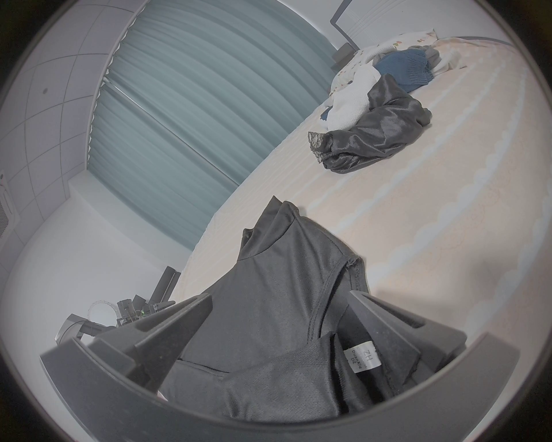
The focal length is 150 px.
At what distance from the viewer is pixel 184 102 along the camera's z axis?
1.06m

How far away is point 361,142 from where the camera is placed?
0.618ft

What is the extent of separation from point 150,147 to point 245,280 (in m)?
2.01

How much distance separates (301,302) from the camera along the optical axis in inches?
5.82

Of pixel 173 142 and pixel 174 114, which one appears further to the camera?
pixel 173 142

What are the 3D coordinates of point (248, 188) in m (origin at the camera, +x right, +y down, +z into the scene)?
(-0.166, -0.198, 0.875)

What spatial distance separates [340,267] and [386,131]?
0.643ft

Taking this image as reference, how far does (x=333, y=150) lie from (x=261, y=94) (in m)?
1.34

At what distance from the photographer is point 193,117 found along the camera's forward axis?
1.17 metres

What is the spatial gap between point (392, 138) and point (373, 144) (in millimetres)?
31

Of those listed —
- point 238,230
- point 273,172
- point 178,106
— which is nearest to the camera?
point 238,230

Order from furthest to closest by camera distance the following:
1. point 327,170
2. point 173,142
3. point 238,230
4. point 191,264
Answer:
point 173,142 > point 191,264 > point 238,230 > point 327,170

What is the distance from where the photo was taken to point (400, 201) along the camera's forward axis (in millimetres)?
129

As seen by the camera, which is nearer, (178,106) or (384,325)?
(384,325)

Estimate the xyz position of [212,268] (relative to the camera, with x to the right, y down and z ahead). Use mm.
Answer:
(-216, 160, 471)

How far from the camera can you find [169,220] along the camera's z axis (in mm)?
1962

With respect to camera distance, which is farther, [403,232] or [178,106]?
[178,106]

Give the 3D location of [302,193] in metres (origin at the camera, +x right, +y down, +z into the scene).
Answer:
(0.055, -0.058, 0.308)

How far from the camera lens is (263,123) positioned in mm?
1235

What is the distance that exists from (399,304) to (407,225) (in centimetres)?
7.1

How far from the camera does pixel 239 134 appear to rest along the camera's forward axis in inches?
51.06

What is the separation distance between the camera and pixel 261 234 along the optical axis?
1.024 feet

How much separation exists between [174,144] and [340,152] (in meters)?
1.79
